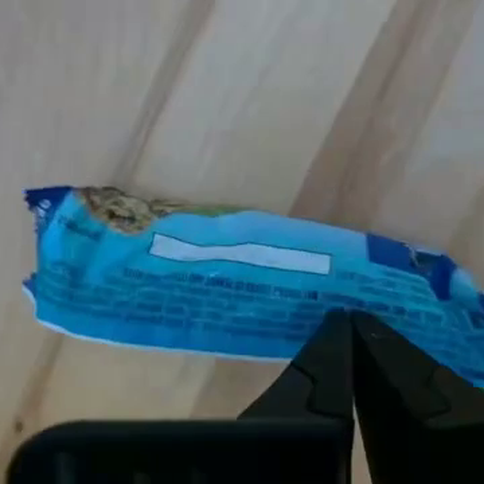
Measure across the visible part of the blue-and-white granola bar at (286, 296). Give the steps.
Physical size ≈ 3.9 cm
Endpoints: (278, 359), (298, 219)
Apparent size = √((298 − 278)² + (359 − 219)²) = 141 px
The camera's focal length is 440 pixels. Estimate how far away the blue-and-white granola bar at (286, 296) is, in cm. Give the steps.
Depth = focal length × physical size ÷ apparent size = 440 × 3.9 ÷ 141 = 12.2 cm
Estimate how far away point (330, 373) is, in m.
0.071
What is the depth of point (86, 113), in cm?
12.4
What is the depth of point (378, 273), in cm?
11.8
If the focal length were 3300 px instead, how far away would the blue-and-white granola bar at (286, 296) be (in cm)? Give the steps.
Depth = focal length × physical size ÷ apparent size = 3300 × 3.9 ÷ 141 = 91.3 cm
